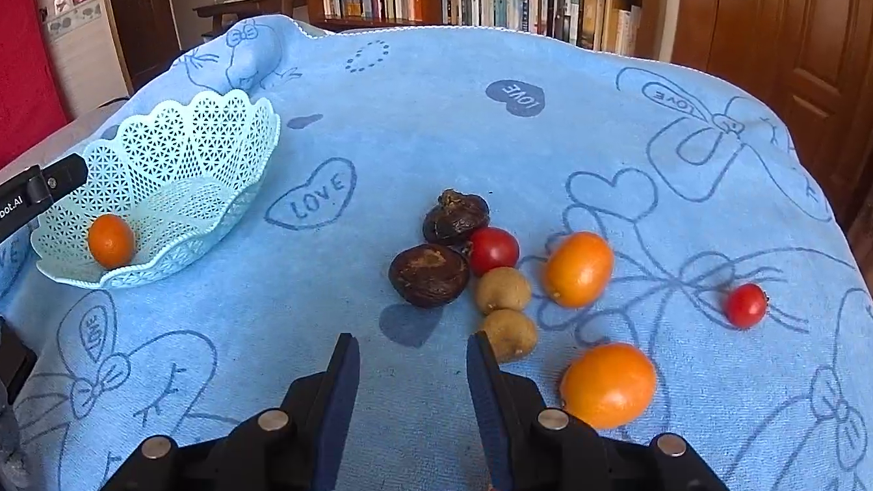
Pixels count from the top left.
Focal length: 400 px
Edge to edge, the dark fruit located at (429,274) spans 0.040 m.
The dark fruit located at (429,274) is at a depth of 0.204 m.
Between the blue towel located at (667,160) and the basket located at (180,172), the distance is 0.433 m.
